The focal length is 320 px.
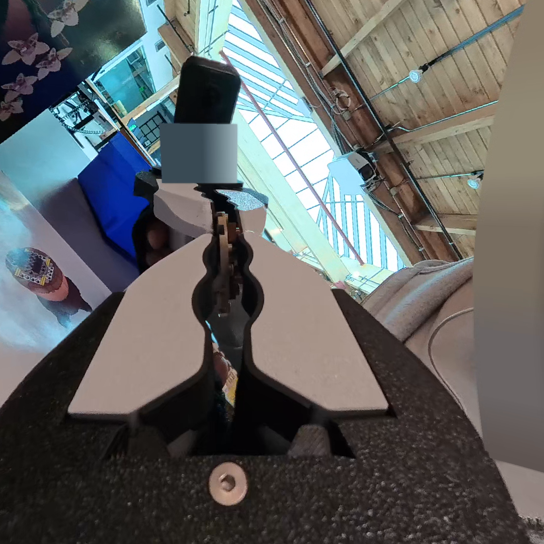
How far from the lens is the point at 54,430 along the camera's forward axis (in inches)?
2.25

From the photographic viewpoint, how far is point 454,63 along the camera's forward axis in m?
3.067

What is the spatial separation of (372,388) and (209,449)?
0.544ft

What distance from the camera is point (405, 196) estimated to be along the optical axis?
4.657m

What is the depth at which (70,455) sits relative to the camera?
5.4cm

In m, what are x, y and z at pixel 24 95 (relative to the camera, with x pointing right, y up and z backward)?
(-0.217, 0.155, -0.249)

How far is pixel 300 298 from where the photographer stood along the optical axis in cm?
9.4

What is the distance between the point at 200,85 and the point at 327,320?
213 mm

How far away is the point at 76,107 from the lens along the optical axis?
13.635ft

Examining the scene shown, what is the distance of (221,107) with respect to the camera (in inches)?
9.42

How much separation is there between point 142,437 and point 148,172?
0.679 feet

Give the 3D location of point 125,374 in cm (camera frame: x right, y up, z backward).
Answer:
(-3.3, -2.2, -6.8)

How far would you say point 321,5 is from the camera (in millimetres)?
3818

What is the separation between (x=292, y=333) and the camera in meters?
0.083

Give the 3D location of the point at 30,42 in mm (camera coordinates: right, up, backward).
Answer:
(-177, 168, -209)

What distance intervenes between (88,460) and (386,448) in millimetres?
52

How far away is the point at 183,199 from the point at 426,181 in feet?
15.857

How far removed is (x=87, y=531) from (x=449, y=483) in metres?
0.056
